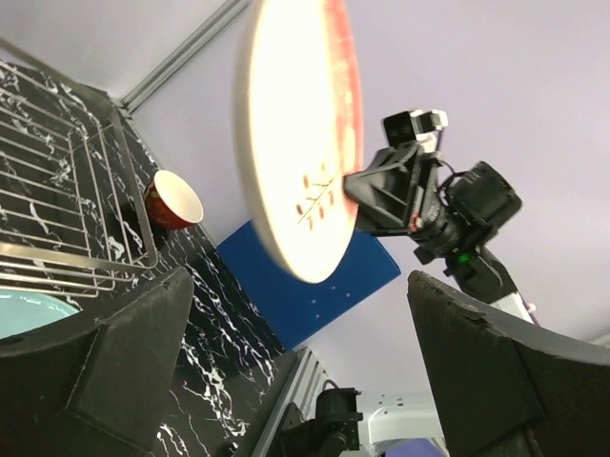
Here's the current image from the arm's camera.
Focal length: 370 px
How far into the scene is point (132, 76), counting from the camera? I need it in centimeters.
83.0 centimeters.
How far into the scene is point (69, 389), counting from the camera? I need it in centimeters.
7.1 centimeters.
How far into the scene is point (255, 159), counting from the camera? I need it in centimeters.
17.2 centimeters.
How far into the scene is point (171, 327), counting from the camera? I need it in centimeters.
12.5 centimeters.
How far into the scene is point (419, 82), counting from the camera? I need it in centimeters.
76.6 centimeters.
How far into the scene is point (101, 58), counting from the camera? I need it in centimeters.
72.3 centimeters.
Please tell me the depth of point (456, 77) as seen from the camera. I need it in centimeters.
75.2 centimeters.
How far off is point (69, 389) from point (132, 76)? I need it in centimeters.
91.7 centimeters.
